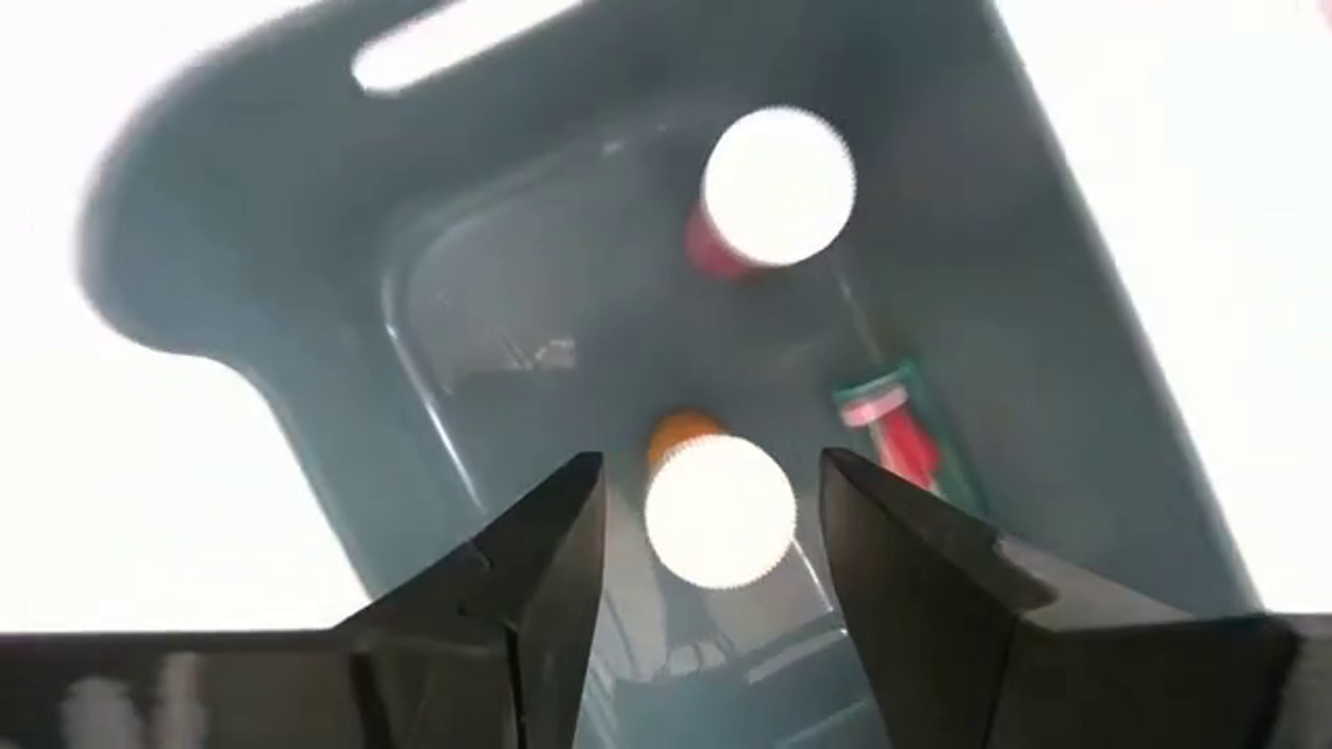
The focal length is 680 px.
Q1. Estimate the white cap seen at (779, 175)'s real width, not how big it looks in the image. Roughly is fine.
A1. ~3 cm

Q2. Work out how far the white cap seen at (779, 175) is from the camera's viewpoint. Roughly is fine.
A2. ~12 cm

